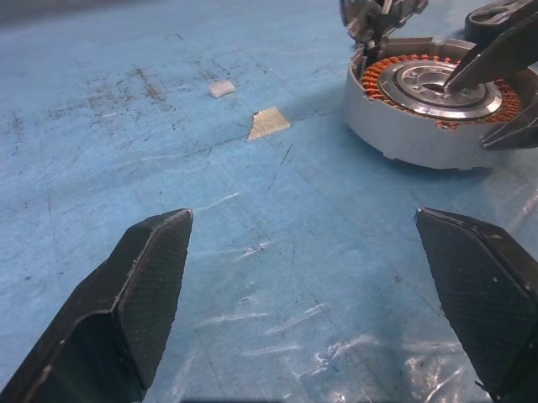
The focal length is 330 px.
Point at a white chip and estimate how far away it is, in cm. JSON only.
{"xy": [221, 86], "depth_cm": 22.9}
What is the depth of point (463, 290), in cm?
7.6
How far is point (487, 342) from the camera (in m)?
0.07
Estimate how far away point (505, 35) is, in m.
0.14
